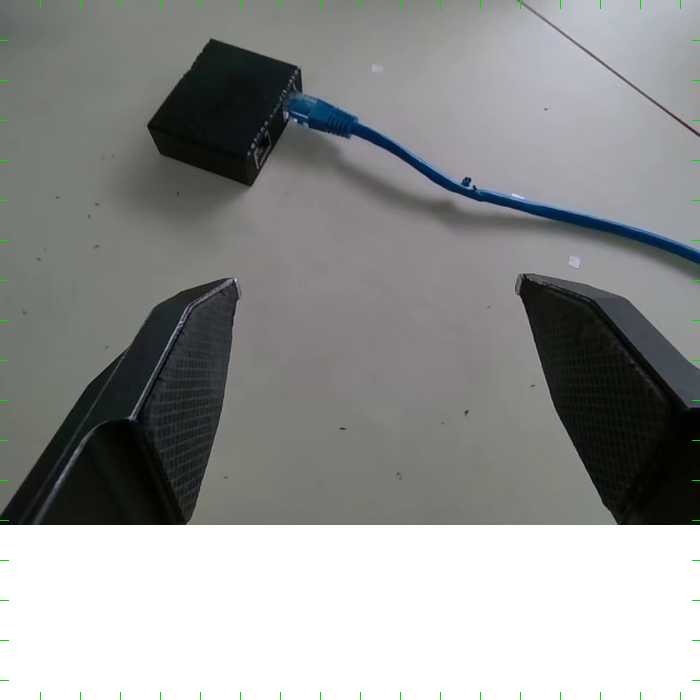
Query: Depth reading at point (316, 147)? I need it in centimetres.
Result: 20.2 cm
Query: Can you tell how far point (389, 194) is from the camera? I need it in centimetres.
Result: 19.4 cm
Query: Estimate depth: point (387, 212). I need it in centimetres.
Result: 19.0 cm
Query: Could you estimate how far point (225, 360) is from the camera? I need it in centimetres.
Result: 9.3 cm
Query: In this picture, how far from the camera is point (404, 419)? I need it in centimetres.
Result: 15.1 cm
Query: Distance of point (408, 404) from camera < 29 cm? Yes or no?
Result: yes
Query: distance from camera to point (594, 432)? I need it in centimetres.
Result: 7.3 cm
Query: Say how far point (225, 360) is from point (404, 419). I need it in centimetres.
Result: 8.2 cm
